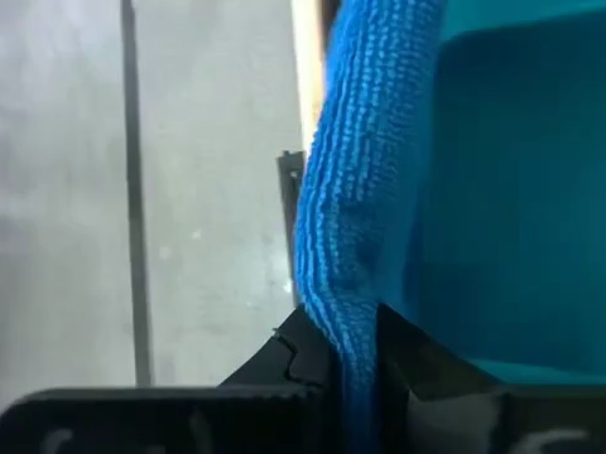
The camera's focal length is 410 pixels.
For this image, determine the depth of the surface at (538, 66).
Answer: about 18.9 centimetres
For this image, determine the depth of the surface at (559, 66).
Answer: about 18.6 centimetres
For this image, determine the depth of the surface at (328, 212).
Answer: about 8.8 centimetres
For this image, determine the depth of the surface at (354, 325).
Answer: about 8.1 centimetres
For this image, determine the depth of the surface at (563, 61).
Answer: about 18.5 centimetres
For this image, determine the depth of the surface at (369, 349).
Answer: about 7.3 centimetres
